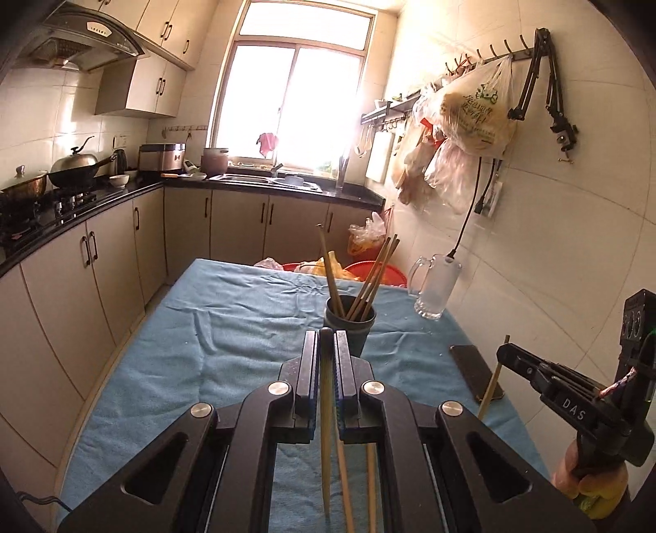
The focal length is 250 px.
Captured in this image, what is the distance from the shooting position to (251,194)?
4.720 ft

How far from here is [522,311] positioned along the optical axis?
1.628 ft

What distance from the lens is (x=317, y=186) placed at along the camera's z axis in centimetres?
180.2

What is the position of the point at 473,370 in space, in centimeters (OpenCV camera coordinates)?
(30.9, 20.3, 43.7)

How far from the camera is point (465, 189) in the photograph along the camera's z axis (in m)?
0.715

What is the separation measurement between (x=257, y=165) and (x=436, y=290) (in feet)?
6.105

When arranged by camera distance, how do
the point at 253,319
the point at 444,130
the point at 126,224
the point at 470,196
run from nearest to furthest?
the point at 253,319 → the point at 444,130 → the point at 470,196 → the point at 126,224

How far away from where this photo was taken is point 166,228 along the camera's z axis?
4.780ft

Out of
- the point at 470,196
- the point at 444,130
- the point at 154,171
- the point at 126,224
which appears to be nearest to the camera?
the point at 444,130

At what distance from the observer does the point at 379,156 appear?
5.266ft

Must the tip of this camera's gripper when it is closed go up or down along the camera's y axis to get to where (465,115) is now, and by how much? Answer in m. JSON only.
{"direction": "up", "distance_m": 0.462}

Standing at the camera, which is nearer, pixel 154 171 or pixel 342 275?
pixel 342 275

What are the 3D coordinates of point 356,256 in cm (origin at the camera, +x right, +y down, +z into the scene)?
(17.2, -10.1, 145.7)

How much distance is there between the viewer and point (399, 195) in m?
1.157

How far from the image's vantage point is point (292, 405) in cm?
7.8

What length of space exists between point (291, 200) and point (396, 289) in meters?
0.999

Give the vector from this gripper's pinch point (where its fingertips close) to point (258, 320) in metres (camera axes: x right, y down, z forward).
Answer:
(-0.132, 0.057, 0.343)

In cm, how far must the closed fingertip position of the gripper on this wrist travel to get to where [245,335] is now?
33.9

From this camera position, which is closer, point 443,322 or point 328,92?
point 443,322

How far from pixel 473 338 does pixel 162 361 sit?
79.6cm

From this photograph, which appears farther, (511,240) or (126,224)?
(126,224)

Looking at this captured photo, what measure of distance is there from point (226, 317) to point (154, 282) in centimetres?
137.7

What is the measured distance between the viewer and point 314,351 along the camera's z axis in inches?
4.14

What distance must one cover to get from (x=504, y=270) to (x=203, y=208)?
5.230 ft

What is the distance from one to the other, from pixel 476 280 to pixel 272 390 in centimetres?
78.5

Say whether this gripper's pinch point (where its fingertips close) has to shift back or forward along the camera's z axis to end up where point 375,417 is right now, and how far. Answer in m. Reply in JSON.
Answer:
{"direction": "back", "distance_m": 0.058}

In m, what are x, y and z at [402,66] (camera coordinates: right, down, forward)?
(0.546, -1.483, 1.288)
